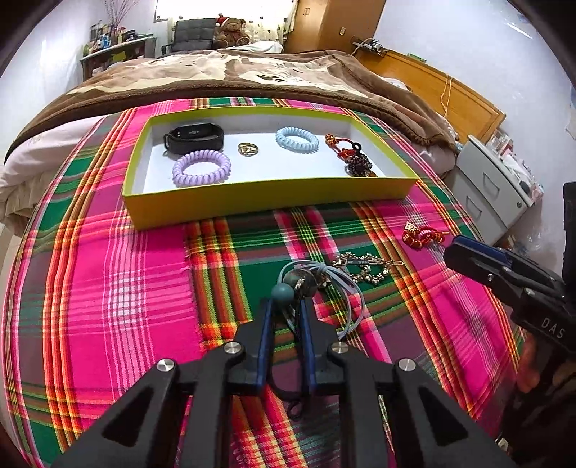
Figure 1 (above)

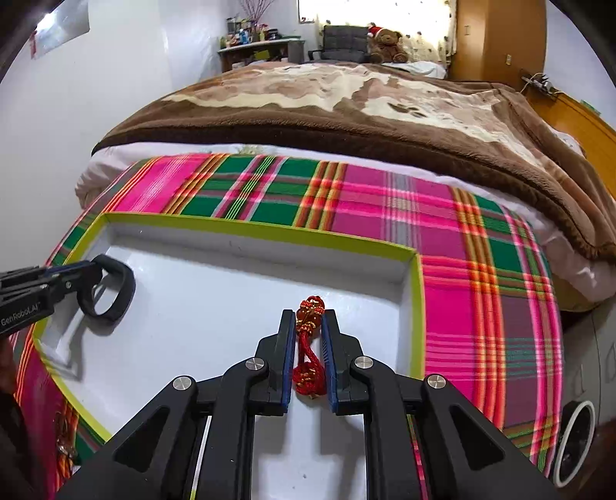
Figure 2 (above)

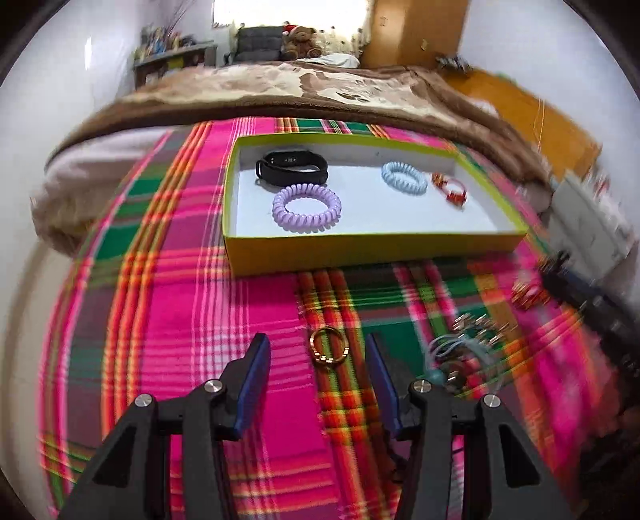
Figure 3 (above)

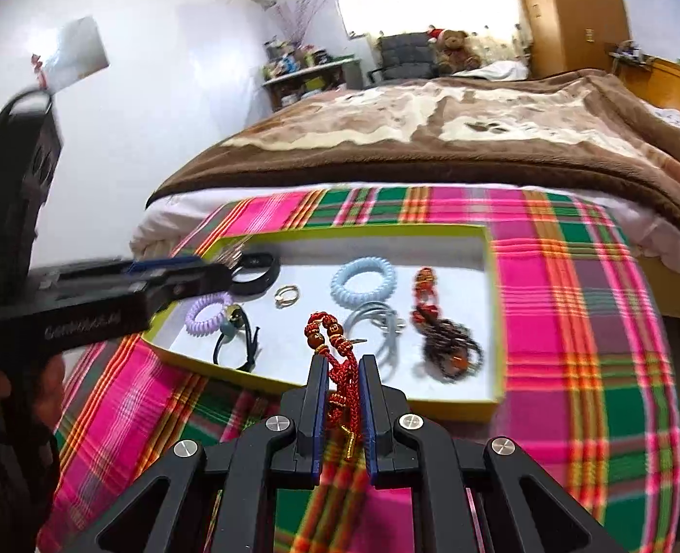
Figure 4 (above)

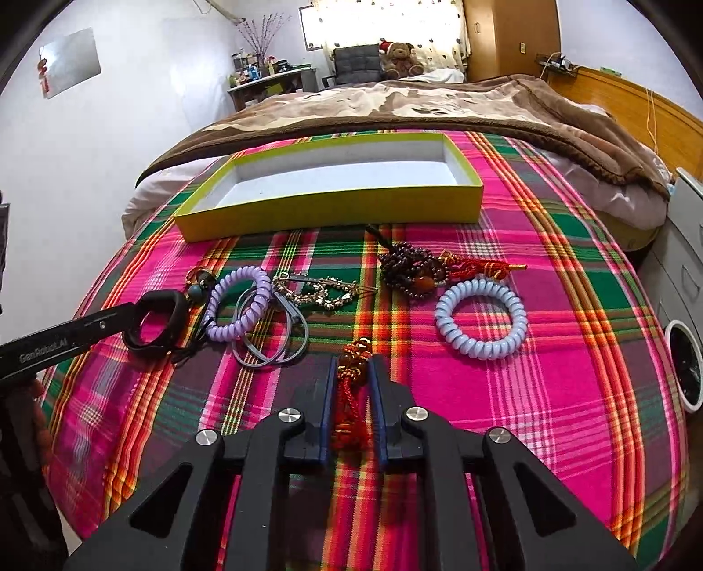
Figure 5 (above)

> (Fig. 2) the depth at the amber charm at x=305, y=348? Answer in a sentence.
The amber charm at x=305, y=348 is at a depth of 115 mm.
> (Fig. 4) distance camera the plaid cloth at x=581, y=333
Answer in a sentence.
In camera coordinates, the plaid cloth at x=581, y=333 has a depth of 159 mm.
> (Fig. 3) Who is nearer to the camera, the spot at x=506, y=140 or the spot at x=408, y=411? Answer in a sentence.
Measured from the camera, the closer of the spot at x=506, y=140 and the spot at x=408, y=411 is the spot at x=408, y=411.
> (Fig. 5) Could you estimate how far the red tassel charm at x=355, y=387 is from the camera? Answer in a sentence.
The camera is separated from the red tassel charm at x=355, y=387 by 121 mm.
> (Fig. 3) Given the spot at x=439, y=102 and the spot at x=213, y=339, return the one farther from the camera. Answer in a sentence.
Given the spot at x=439, y=102 and the spot at x=213, y=339, the farther one from the lens is the spot at x=439, y=102.
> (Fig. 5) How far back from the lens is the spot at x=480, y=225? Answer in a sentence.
The camera sees the spot at x=480, y=225 at a depth of 192 mm.
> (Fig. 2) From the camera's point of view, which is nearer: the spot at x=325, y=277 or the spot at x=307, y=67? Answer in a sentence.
For the spot at x=325, y=277 versus the spot at x=307, y=67, closer to the camera is the spot at x=325, y=277.
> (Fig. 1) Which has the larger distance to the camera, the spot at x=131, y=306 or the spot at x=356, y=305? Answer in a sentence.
Of the spot at x=131, y=306 and the spot at x=356, y=305, the one with the larger depth is the spot at x=356, y=305.
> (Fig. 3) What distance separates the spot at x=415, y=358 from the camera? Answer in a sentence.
The estimated depth of the spot at x=415, y=358 from the camera is 131 mm.
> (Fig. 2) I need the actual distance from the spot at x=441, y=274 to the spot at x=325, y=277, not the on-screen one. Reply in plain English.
Straight-line distance, the spot at x=441, y=274 to the spot at x=325, y=277: 84 mm.
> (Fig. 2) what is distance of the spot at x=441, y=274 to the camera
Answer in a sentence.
The depth of the spot at x=441, y=274 is 150 mm.
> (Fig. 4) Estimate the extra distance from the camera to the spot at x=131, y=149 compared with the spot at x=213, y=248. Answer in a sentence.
The depth offset of the spot at x=131, y=149 relative to the spot at x=213, y=248 is 866 mm.
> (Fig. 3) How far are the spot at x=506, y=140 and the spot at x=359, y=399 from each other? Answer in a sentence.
The real-world distance between the spot at x=506, y=140 and the spot at x=359, y=399 is approximately 1063 mm.
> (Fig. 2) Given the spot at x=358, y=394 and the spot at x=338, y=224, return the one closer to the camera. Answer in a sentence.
In the depth comparison of the spot at x=358, y=394 and the spot at x=338, y=224, the closer one is the spot at x=358, y=394.
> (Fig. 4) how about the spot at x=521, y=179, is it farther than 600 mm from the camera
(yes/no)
no
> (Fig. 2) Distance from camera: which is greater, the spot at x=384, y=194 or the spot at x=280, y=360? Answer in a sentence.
For the spot at x=384, y=194 versus the spot at x=280, y=360, the deeper object is the spot at x=384, y=194.
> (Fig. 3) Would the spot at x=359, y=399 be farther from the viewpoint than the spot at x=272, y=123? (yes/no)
no
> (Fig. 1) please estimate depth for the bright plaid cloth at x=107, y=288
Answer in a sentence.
The bright plaid cloth at x=107, y=288 lies at roughly 108 mm from the camera.
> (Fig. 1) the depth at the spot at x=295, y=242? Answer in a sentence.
The distance between the lens and the spot at x=295, y=242 is 161 mm.
